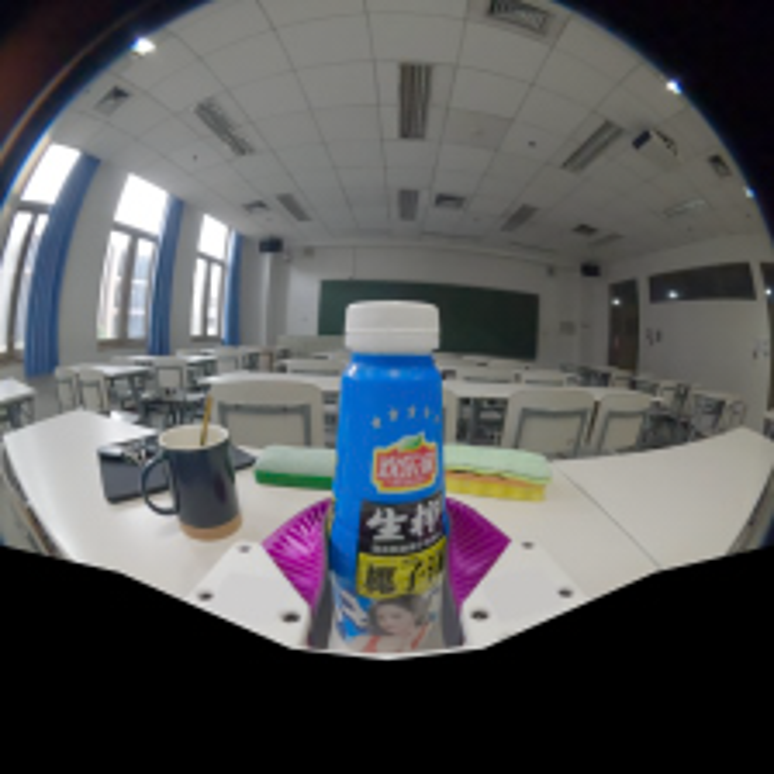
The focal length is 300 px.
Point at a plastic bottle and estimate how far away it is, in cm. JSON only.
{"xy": [388, 526], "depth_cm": 9.7}
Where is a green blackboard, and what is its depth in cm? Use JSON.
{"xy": [478, 319], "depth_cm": 545.5}
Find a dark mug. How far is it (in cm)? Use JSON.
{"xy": [202, 488], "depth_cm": 22.6}
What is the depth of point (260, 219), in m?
4.271
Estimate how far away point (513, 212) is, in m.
3.669
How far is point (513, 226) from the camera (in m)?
4.162
